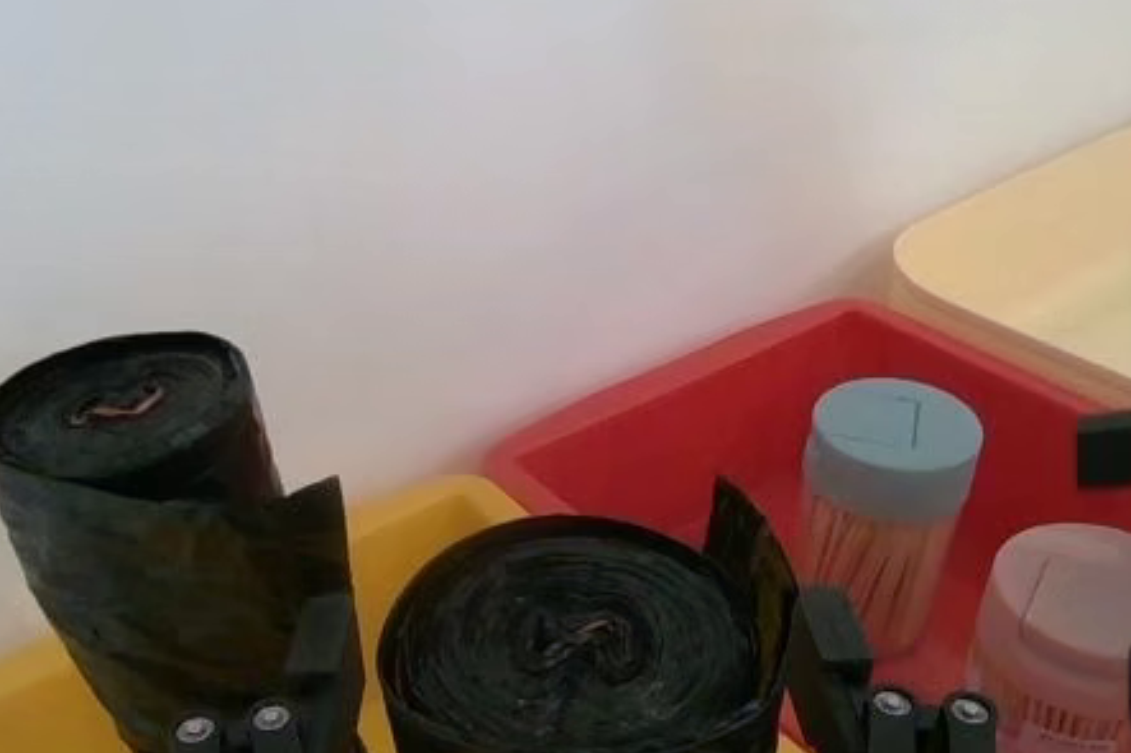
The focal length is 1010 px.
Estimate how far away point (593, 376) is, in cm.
35.1
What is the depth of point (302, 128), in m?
0.246
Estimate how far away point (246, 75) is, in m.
0.232
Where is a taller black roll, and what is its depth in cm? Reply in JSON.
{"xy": [169, 560], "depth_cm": 16.4}
